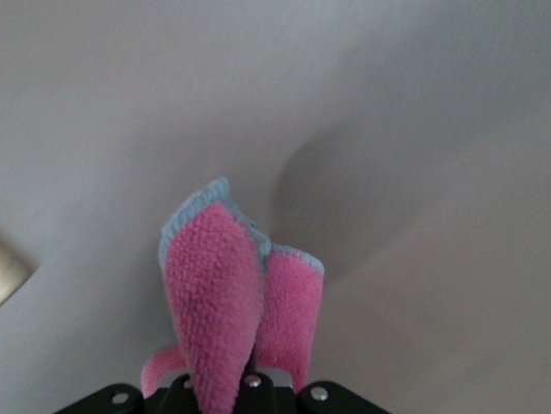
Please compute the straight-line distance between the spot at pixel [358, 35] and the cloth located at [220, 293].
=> Around 182 mm.
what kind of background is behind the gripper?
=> It's a plain, pale grey surface with soft shadows on it.
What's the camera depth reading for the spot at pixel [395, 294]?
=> The depth is 287 mm.
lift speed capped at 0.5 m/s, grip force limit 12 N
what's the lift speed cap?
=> 0.5 m/s
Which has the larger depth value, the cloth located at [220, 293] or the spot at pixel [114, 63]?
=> The spot at pixel [114, 63] is deeper.
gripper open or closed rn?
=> looks closed on the pink cloth
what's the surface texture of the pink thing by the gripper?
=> fuzzy, like terry cloth
